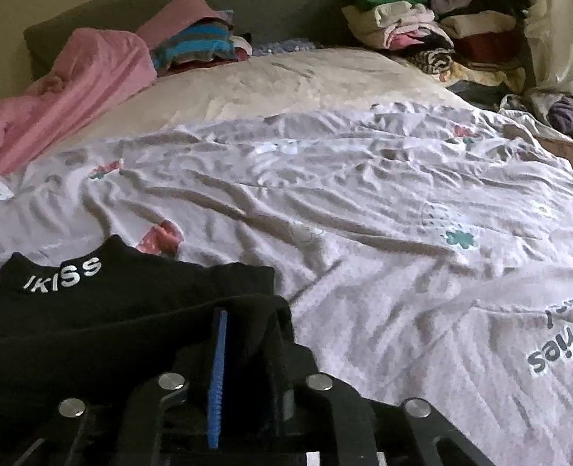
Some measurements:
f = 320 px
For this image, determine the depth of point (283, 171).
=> Roughly 38.2 centimeters
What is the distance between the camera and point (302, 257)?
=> Roughly 26.4 centimeters
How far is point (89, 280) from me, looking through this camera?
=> Roughly 23.9 centimeters
